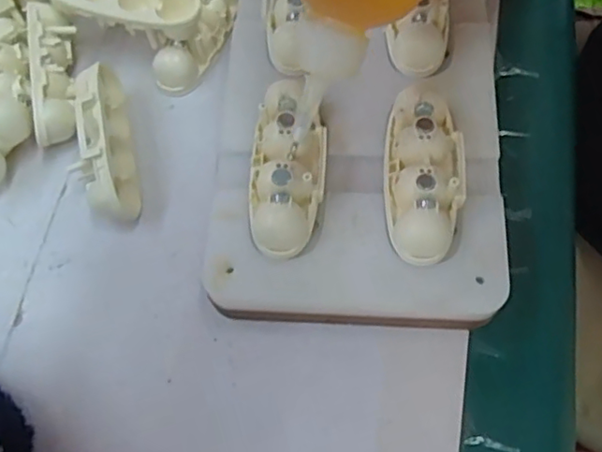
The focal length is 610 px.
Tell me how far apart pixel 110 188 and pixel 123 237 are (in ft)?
0.066

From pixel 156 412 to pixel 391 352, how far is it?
0.265 ft

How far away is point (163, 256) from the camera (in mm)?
221

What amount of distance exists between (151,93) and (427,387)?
159 mm

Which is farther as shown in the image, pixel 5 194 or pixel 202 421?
pixel 5 194

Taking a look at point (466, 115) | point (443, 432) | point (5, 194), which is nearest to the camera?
point (443, 432)

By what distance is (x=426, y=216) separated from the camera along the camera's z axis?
189mm

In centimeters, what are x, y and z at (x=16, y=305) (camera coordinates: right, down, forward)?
(-10.2, 2.9, 21.8)

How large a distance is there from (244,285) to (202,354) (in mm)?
30

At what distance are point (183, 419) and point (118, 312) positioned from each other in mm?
44

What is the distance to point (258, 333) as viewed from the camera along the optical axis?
8.26 inches

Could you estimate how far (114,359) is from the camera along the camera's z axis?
0.207m

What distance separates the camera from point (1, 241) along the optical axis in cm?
22.8

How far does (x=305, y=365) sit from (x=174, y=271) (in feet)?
0.189

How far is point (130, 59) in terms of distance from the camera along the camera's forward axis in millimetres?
256

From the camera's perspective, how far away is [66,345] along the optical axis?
0.210 metres

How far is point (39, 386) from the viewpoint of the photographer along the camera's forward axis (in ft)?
0.676

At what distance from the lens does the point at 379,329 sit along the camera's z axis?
0.207 meters

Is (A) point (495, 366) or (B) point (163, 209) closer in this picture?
(A) point (495, 366)

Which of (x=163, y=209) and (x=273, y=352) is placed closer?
(x=273, y=352)

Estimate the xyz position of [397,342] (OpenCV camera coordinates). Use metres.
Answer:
(0.033, 0.040, 0.205)

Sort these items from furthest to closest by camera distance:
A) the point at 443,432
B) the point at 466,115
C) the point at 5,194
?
the point at 5,194 > the point at 466,115 > the point at 443,432

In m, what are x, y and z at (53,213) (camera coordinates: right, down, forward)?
(-0.095, -0.005, 0.233)
